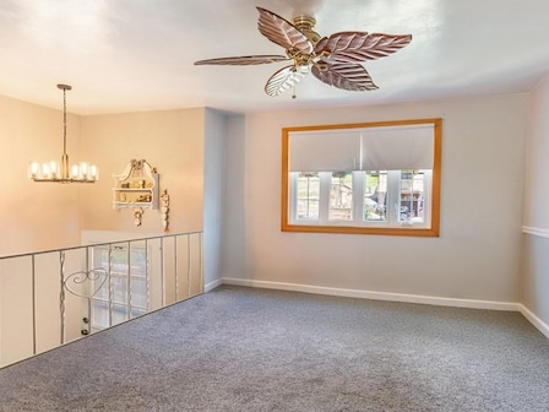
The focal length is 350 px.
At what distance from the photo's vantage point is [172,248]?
4.50 meters

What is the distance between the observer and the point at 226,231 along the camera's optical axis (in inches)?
189

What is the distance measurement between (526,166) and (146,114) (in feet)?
14.9

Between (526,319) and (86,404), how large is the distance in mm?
3813

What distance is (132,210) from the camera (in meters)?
4.80

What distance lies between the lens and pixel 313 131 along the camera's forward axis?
437 cm

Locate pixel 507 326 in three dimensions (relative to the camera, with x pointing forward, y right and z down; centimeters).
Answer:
(322, 219, 113)

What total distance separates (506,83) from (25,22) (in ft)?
13.0

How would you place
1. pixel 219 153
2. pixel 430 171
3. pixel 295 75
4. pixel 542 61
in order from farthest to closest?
1. pixel 219 153
2. pixel 430 171
3. pixel 542 61
4. pixel 295 75

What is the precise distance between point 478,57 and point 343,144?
181 cm

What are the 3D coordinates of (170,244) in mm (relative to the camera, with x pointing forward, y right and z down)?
(4509, -1324, 490)

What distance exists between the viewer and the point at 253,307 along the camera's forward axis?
3.84 metres

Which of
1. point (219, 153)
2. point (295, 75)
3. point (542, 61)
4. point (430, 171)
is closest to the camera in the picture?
point (295, 75)

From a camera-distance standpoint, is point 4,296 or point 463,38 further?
point 4,296

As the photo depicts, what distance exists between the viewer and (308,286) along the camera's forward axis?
4.44 metres

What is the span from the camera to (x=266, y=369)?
2.45 meters

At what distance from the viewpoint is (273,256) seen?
4.58 meters

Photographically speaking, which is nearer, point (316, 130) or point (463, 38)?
point (463, 38)

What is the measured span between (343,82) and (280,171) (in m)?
2.22

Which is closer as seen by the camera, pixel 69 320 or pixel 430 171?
pixel 430 171

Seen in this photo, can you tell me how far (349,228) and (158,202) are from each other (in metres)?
2.51

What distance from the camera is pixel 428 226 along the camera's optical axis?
3961 millimetres

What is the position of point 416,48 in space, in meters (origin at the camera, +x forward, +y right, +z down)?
(2.51, 1.05, -1.17)
